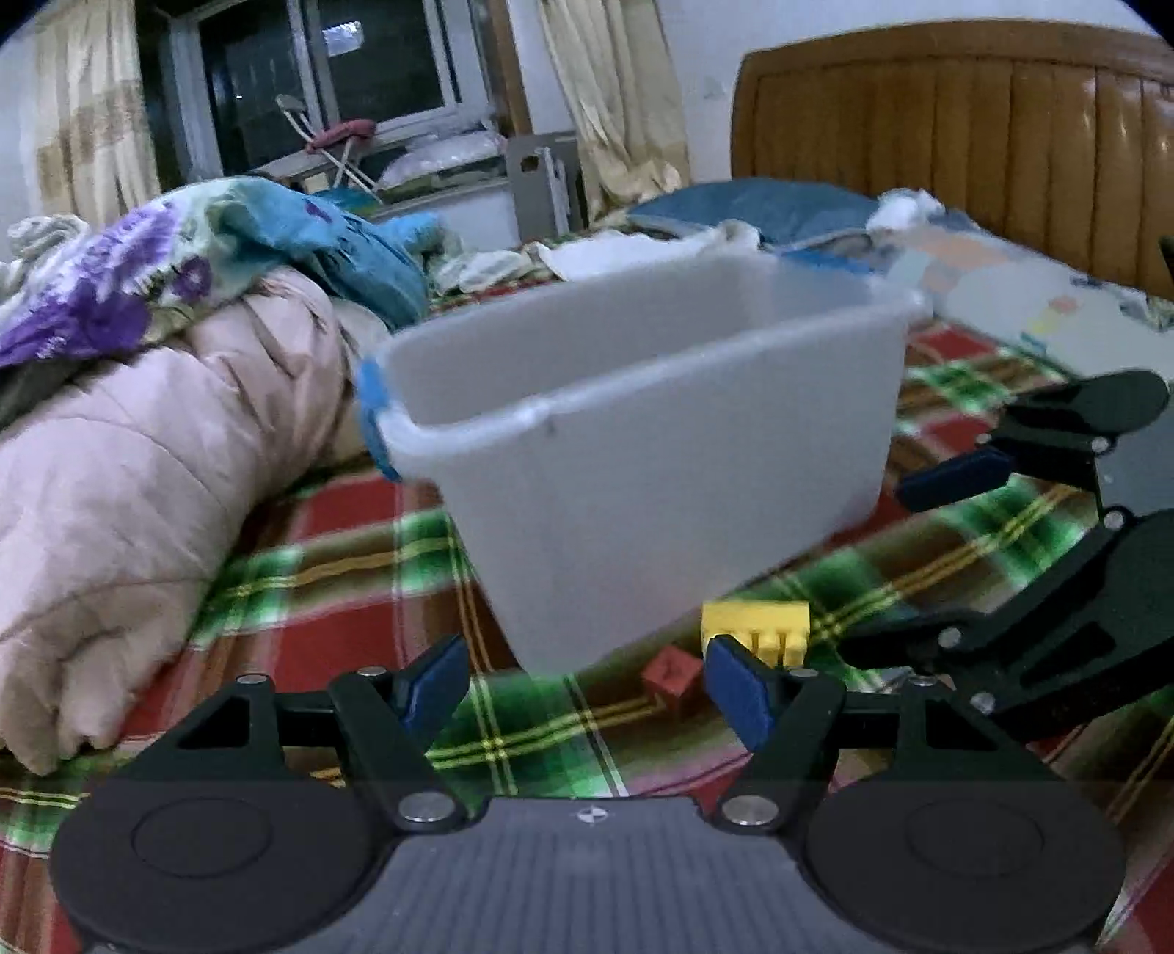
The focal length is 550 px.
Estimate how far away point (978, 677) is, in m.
0.12
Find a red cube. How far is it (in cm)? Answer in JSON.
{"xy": [674, 680], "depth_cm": 22.0}
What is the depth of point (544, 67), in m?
1.51
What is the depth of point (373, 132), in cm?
182.7
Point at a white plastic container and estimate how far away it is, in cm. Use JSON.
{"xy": [629, 445], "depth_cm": 19.4}
